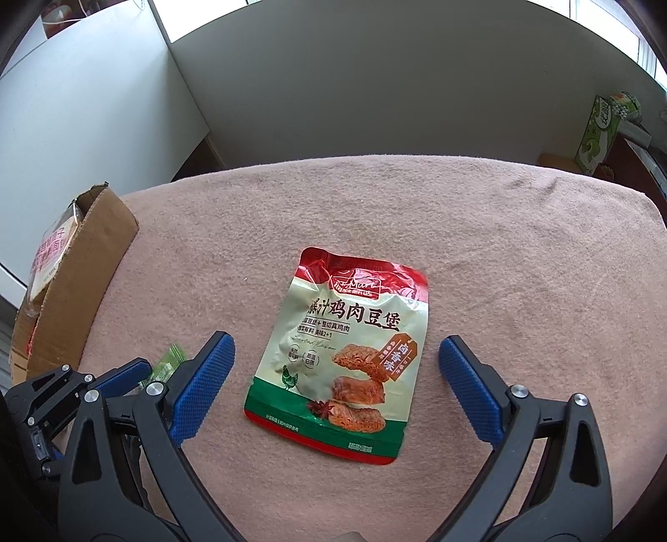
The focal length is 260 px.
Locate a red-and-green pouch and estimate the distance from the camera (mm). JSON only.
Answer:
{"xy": [346, 355], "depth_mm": 108}

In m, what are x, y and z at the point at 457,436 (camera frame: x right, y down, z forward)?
(0.055, 0.078, 0.086)

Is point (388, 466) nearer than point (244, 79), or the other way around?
point (388, 466)

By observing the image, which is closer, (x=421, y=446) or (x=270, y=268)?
(x=421, y=446)

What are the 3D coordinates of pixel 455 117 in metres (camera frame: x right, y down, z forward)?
(0.292, -0.354, 0.501)

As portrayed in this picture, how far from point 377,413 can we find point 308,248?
94mm

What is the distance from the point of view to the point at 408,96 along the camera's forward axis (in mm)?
484

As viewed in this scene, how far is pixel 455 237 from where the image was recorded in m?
0.14

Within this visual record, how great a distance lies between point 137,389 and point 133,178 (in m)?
0.48

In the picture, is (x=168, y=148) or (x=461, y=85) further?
(x=168, y=148)

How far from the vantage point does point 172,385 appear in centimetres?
6.8

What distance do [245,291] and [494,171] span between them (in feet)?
0.65

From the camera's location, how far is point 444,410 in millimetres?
95

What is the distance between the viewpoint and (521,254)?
0.405ft

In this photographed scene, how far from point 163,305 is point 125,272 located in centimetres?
7.9

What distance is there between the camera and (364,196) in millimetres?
168

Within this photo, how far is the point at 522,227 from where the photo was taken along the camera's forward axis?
0.13 metres

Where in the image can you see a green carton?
(600, 134)

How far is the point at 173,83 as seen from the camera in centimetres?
43.7
